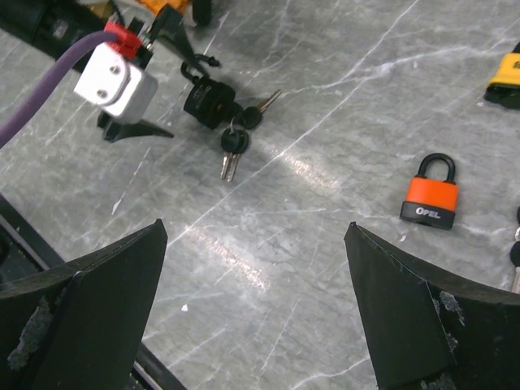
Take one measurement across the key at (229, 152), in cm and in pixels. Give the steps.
True size ≈ 5.8 cm
Edge pixels: (221, 171), (240, 129)
Size in the image = √((240 - 221)² + (171 - 129)²) = 46 px
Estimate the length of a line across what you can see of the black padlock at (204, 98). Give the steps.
True size ≈ 5.1 cm
Edge pixels: (195, 117), (214, 80)
Size in the image = √((214 - 195)² + (117 - 80)²) = 42 px
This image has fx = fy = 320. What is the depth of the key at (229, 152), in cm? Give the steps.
Depth = focal length · true size / size in the image = 320 · 5.8 / 46 = 40.3 cm
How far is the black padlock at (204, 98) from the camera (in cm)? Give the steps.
Depth = focal length · true size / size in the image = 320 · 5.1 / 42 = 38.9 cm
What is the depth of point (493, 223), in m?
0.29
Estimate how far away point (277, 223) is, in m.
0.37
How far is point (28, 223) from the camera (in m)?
0.51
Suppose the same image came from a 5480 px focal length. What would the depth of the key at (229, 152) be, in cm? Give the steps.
Depth = focal length · true size / size in the image = 5480 · 5.8 / 46 = 691.0 cm
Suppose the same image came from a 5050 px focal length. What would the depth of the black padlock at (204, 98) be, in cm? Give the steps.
Depth = focal length · true size / size in the image = 5050 · 5.1 / 42 = 613.2 cm
